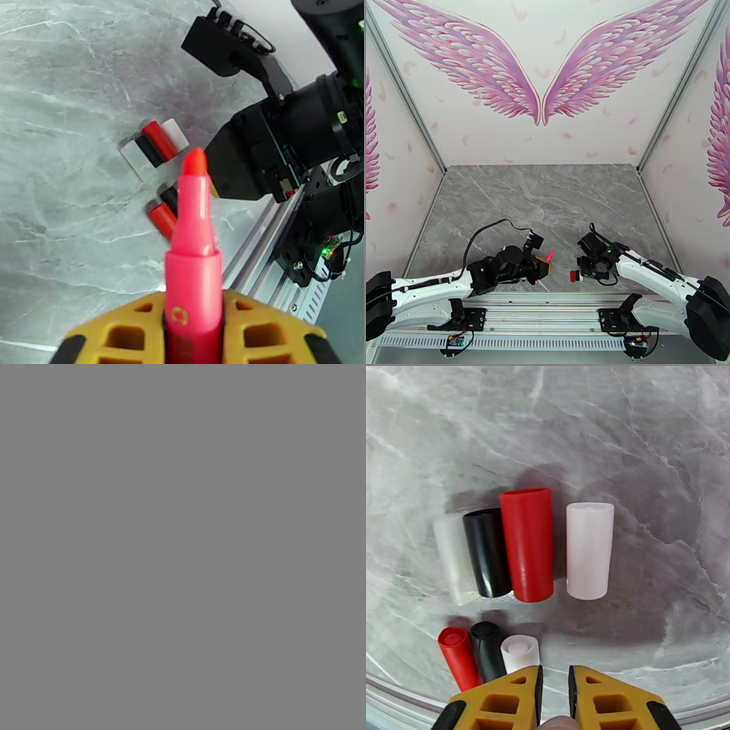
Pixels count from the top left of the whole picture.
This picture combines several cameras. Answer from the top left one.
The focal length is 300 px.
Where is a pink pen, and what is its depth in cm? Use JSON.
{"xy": [192, 266], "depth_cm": 6.6}
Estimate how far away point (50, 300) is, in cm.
17.0
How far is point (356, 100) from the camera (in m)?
0.166
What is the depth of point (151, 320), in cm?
7.0
